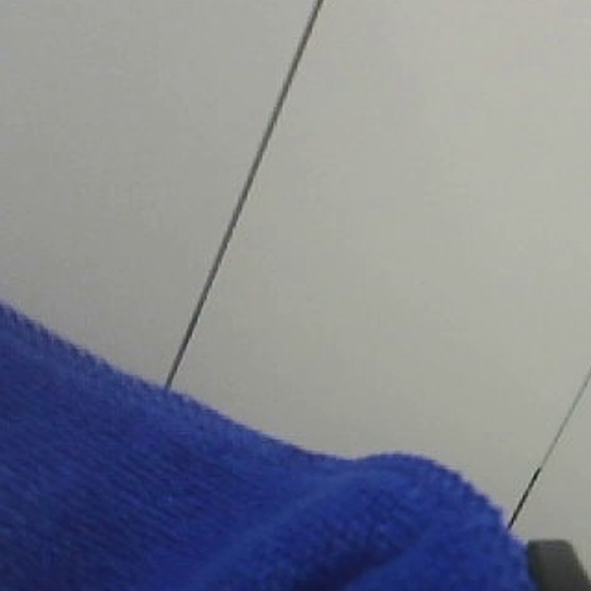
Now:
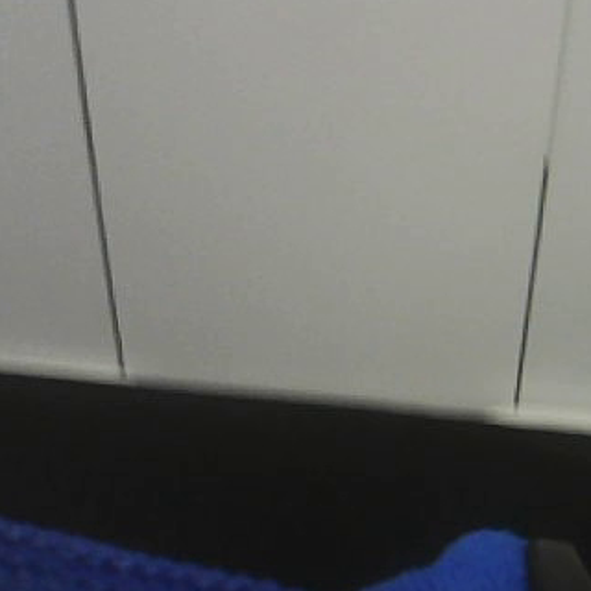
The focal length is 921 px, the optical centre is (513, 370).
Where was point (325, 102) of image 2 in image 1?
[399, 350]
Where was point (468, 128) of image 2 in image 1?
[492, 406]
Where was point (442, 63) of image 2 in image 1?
[492, 358]
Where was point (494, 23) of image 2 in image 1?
[539, 347]
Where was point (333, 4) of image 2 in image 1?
[434, 292]
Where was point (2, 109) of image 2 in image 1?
[162, 264]
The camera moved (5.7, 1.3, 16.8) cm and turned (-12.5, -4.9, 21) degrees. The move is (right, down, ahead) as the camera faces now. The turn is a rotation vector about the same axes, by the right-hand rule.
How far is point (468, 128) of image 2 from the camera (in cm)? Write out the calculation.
Same point in image 1: (492, 406)
Lens distortion: small
Corrected for the turn = (492, 406) rotated by (12.5, 4.9, -21) degrees = (547, 198)
Shift in x = 547 − 468 = 79 px
Pixels from centre = 547 − 513 = 34 px
Depth = (focal length × move right − pixels from centre × move ahead) ÷ shift = (921 × 5.7 − 34 × 16.8) ÷ 79 = (5249.7 − 571.2) ÷ 79 = 4678.5 ÷ 79 = 59.2 cm
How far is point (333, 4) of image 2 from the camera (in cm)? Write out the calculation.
Same point in image 1: (434, 292)
Lens distortion: small
Corrected for the turn = (434, 292) rotated by (12.5, 4.9, -21) degrees = (449, 109)
Shift in x = 449 − 333 = 116 px
Pixels from centre = 449 − 513 = -64 px
Depth = (focal length × move right − pixels from centre × move ahead) ÷ shift = (921 × 5.7 − (-64) × 16.8) ÷ 116 = (5249.7 − (-1075.2)) ÷ 116 = 6324.9 ÷ 116 = 54.5 cm
